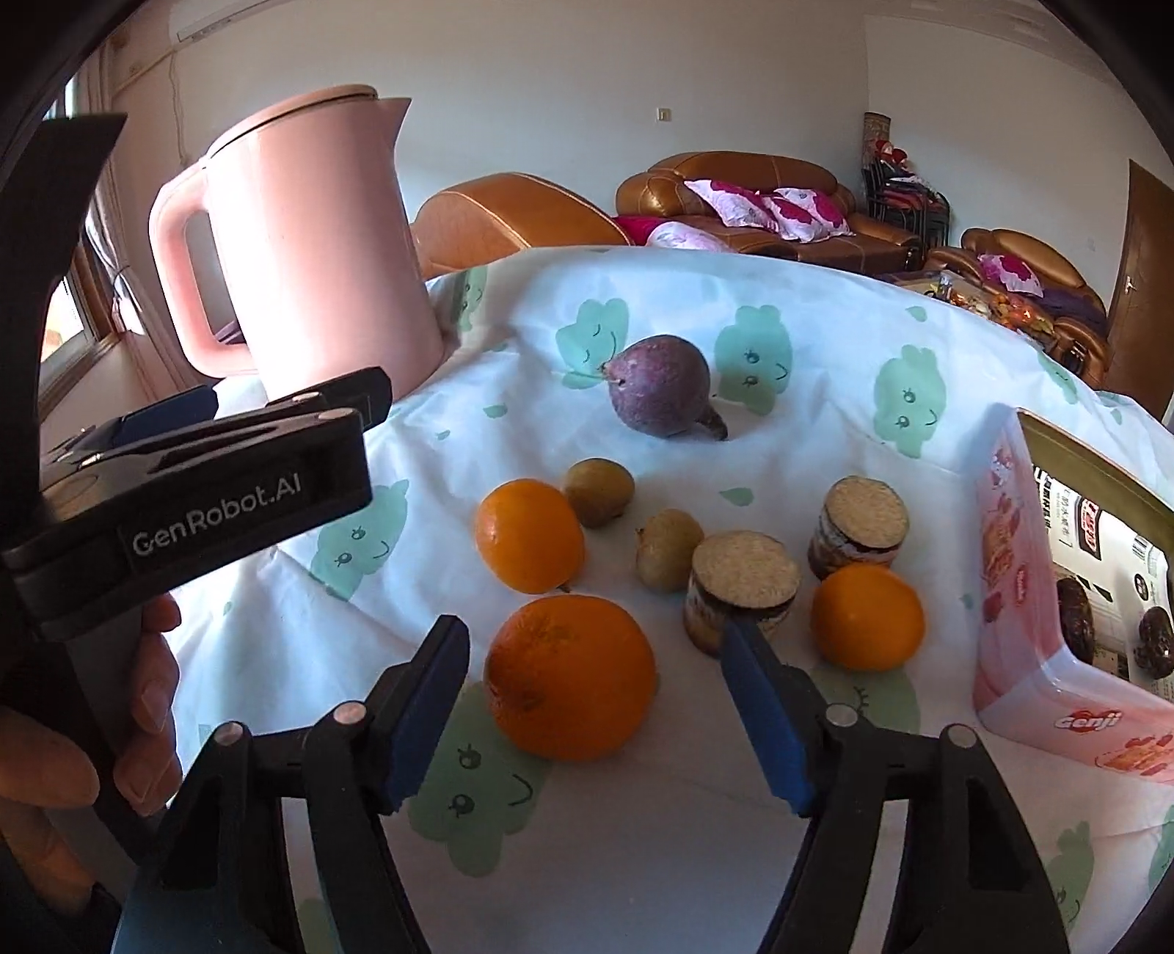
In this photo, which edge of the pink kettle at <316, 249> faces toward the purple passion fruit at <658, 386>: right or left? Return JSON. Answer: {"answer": "right"}
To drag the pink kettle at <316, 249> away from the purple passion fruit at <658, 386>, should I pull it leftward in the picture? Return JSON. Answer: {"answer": "yes"}
